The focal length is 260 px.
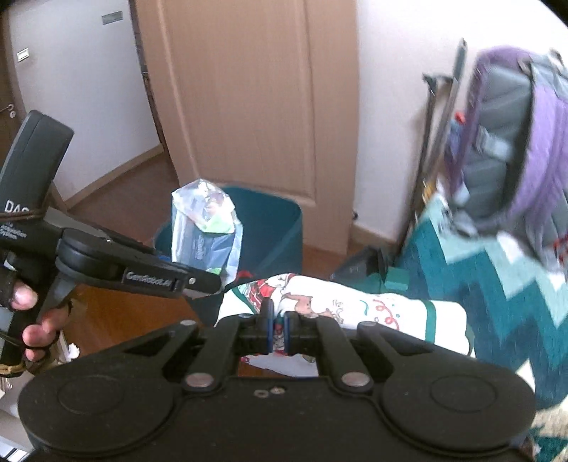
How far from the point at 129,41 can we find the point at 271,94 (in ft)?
5.867

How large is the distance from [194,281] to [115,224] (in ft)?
4.893

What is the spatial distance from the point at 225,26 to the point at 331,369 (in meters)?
0.876

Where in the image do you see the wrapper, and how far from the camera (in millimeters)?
(206, 231), 244 millimeters

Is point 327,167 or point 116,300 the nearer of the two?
point 327,167

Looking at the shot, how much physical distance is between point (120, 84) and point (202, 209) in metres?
2.146

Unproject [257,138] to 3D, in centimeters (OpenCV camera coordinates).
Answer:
(-6.6, -34.5, 83.2)

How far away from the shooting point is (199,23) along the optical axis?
1.980 feet

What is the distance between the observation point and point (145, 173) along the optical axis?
6.061ft

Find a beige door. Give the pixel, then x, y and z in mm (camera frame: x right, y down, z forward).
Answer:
[249,107], at (-91, -429, 764)

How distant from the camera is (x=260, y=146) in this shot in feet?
2.792

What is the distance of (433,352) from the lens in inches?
2.50

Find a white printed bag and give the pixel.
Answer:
(355,306)

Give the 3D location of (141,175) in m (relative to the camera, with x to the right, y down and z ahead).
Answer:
(-1.066, -0.521, 1.831)

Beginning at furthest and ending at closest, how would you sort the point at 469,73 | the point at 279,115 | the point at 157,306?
1. the point at 157,306
2. the point at 279,115
3. the point at 469,73

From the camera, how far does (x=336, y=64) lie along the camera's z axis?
556mm

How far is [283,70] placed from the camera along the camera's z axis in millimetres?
632

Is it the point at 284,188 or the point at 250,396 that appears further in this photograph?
the point at 284,188

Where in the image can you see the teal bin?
(280, 227)

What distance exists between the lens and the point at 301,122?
72.3 cm

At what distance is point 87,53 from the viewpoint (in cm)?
120.0
